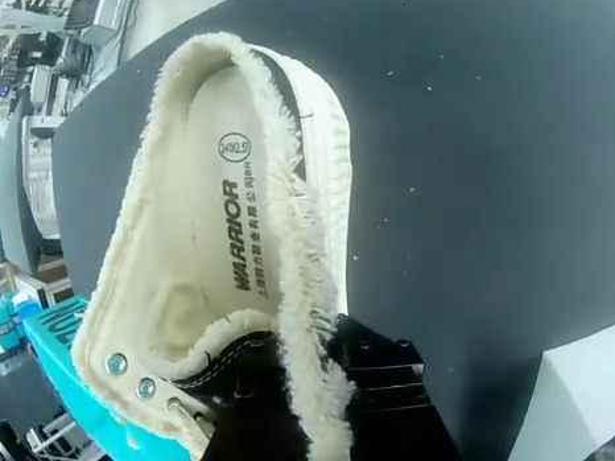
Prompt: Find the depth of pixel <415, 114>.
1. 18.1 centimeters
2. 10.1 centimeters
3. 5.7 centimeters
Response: 1.

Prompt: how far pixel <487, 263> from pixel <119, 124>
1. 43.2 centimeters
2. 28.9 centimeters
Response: 1.

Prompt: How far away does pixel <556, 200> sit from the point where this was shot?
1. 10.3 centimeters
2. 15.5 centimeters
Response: 2.

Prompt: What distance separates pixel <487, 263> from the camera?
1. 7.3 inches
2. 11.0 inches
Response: 1.

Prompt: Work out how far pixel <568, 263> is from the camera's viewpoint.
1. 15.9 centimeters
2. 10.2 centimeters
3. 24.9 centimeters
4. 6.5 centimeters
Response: 1.

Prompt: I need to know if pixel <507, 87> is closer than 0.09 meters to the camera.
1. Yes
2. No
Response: 2.

